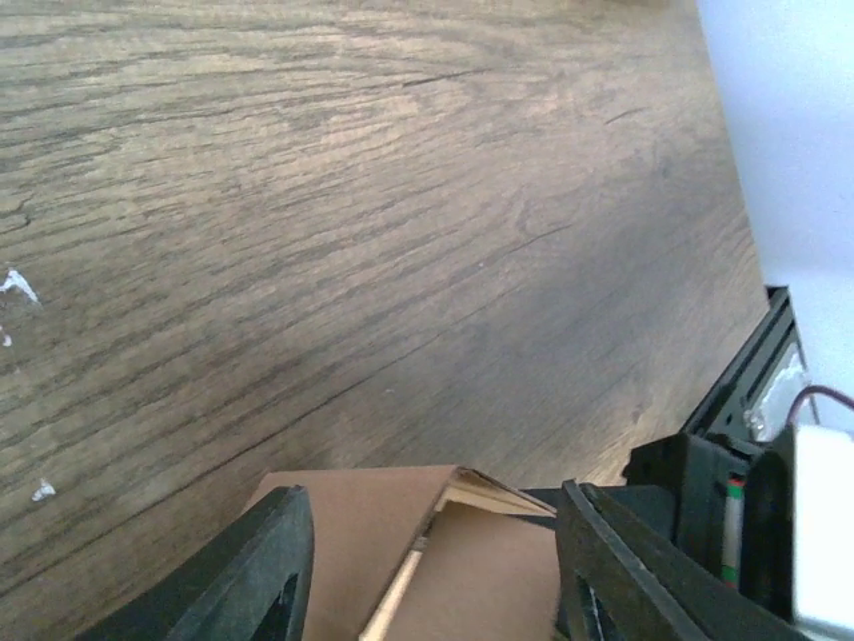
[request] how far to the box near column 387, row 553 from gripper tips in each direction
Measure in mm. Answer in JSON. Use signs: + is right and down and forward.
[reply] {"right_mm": -10, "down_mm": 14, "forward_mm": 4}
